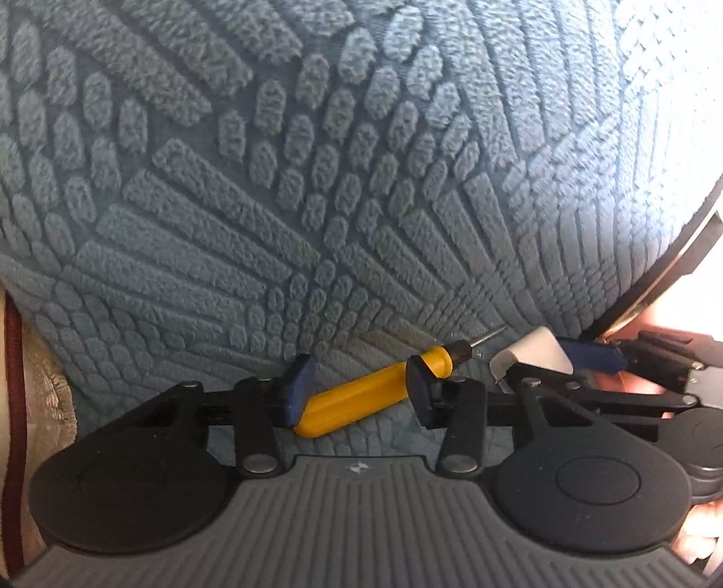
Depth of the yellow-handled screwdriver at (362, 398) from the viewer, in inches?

I'd estimate 5.6 in.

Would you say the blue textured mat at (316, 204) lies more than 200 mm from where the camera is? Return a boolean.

False

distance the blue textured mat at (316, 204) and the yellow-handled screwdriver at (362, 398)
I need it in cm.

approx 8.9 cm

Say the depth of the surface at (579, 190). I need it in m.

The surface at (579, 190) sits about 0.114 m away.

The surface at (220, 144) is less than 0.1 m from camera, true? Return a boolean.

True

